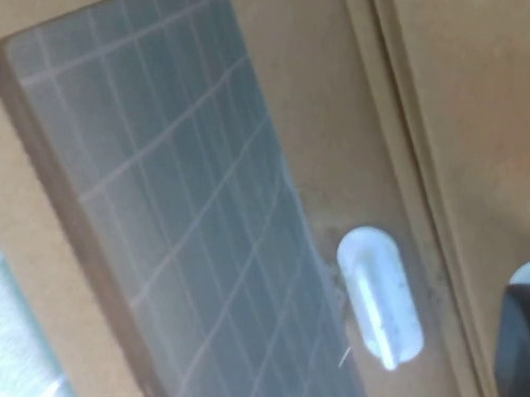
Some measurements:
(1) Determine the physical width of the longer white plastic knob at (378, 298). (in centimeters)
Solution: 1.6 cm
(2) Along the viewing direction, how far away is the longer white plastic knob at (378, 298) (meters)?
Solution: 0.164 m
